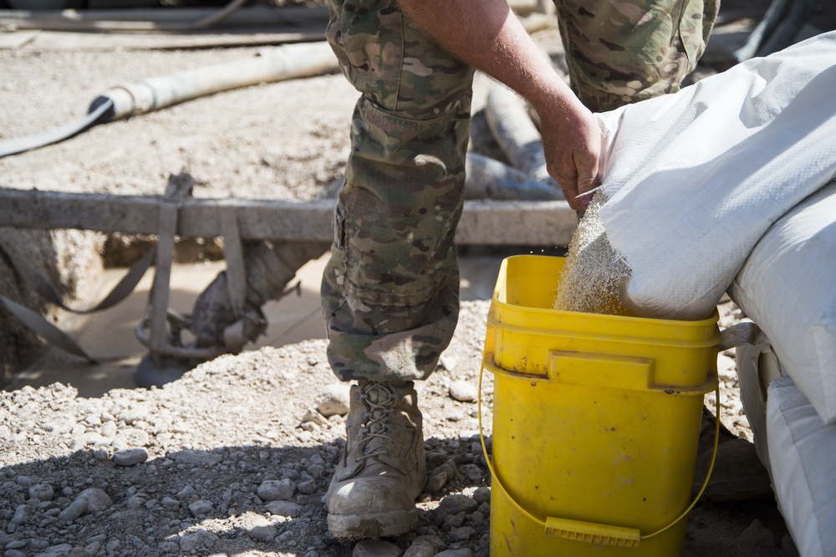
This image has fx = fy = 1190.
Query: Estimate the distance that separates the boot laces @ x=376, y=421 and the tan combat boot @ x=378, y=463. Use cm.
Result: 5.6 cm
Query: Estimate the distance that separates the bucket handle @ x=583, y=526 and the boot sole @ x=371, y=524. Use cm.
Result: 26.5 cm
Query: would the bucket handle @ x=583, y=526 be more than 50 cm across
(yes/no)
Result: No
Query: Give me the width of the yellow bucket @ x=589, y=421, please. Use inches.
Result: 9.6 in
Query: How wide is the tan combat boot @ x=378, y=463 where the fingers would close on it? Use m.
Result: 0.105 m
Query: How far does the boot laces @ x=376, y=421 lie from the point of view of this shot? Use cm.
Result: 151.1 cm
